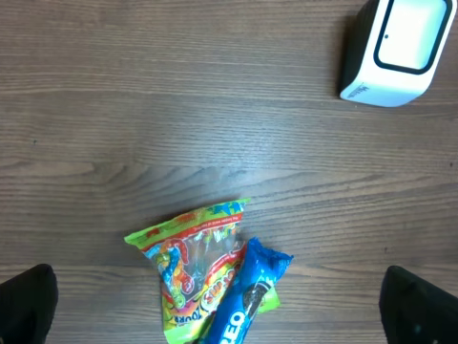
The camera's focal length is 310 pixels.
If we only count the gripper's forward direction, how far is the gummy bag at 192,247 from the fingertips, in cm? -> I'd say 19.0 cm.
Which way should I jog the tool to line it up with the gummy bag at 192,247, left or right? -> Left for the gummy bag at 192,247.
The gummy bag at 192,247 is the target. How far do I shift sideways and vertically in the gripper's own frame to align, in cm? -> Shift 2.3 cm left and 14.3 cm down.
